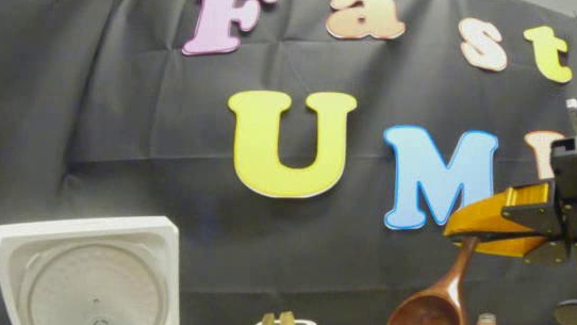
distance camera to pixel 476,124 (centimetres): 90.6
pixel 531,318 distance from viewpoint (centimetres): 74.8
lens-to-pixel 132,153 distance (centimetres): 92.8
